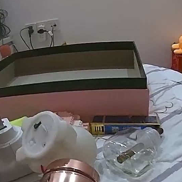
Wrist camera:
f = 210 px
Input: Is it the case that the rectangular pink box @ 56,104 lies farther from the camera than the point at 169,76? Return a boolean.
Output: false
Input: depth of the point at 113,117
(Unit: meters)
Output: 0.243 m
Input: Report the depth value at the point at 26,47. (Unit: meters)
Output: 1.461 m
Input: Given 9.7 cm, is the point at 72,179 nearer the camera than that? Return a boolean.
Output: false
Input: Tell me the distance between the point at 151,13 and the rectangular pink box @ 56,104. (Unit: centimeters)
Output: 120.9 cm
